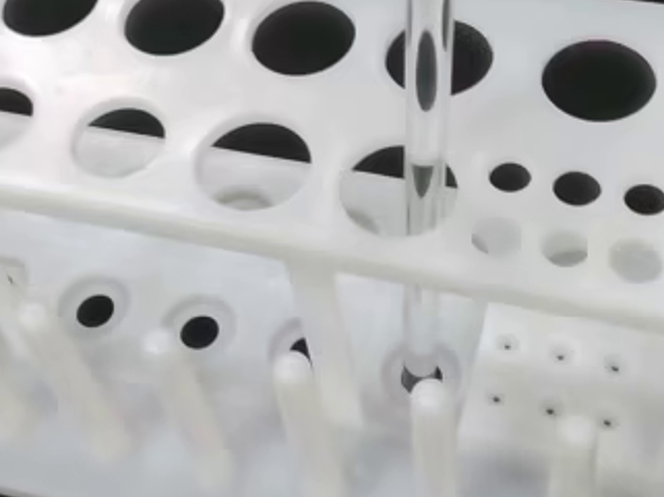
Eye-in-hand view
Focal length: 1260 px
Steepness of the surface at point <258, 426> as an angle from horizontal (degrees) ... 3
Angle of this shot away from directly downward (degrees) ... 31
